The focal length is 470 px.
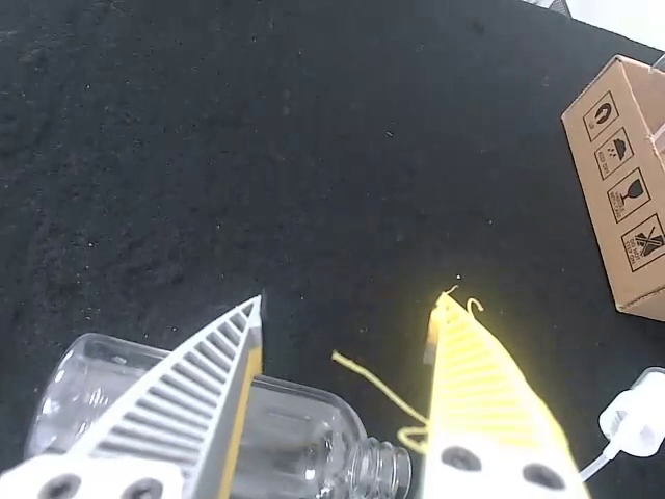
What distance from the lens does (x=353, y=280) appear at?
0.216m

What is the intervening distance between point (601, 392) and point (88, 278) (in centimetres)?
22.7

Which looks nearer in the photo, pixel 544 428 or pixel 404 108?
pixel 544 428

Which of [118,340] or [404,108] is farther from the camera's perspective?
[404,108]

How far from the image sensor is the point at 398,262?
22.7 cm

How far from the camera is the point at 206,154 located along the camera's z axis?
235mm

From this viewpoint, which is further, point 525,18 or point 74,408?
point 525,18

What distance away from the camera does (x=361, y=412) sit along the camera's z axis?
0.184 metres

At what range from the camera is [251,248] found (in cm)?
21.1

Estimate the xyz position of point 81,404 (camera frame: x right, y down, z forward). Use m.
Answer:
(-0.079, 0.053, 0.155)

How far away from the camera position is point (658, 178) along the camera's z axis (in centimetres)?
23.6

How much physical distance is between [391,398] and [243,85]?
18.6cm

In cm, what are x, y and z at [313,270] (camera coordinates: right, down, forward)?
(-0.4, 1.2, 21.3)

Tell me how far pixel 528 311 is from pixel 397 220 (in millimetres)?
77

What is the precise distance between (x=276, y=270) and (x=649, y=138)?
205 mm

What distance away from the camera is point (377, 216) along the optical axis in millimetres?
240

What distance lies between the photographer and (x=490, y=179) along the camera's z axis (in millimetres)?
277
